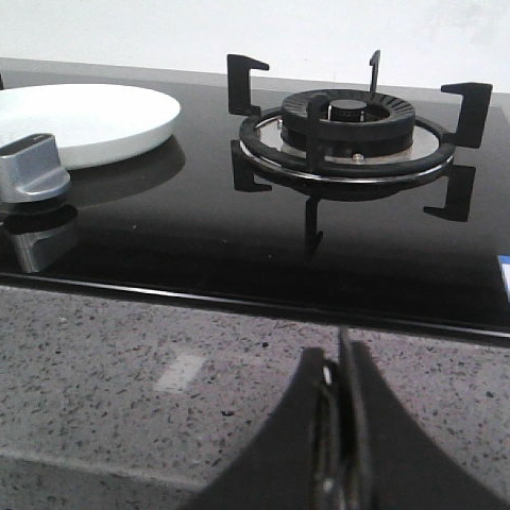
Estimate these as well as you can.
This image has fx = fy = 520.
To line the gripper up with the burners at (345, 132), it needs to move 0.9 centimeters to the right.
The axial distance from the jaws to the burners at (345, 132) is 28.9 centimeters.
